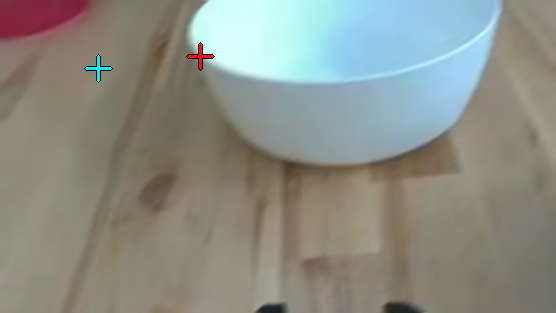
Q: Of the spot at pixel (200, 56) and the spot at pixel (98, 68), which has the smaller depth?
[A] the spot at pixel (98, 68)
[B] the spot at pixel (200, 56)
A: B
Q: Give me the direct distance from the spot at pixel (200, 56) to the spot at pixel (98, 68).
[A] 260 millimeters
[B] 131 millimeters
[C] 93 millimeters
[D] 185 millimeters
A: D
